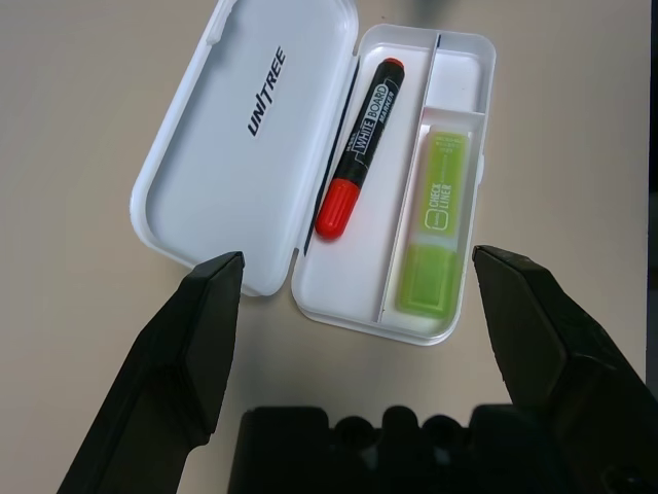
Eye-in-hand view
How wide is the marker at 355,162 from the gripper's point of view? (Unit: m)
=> About 0.016m.
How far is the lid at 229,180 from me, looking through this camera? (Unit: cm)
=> I'd say 18.5cm.
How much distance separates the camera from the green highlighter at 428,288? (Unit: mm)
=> Somewhere near 204mm.
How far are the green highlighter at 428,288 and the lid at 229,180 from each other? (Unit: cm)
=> My estimate is 10.9cm.
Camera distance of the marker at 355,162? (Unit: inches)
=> Close to 9.0in.
